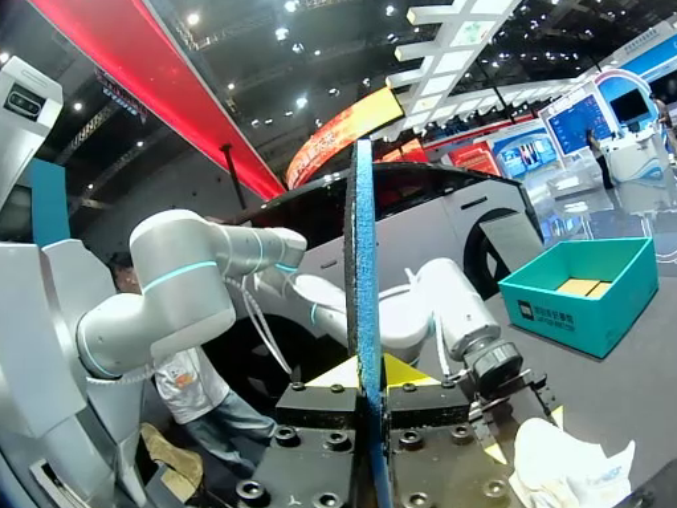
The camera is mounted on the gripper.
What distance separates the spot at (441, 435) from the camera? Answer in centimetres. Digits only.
6
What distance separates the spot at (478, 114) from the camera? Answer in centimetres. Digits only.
652
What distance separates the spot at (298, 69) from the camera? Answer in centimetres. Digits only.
502
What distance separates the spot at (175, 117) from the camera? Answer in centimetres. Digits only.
469
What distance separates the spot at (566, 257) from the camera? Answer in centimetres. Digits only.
69
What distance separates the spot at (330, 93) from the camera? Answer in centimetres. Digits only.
591
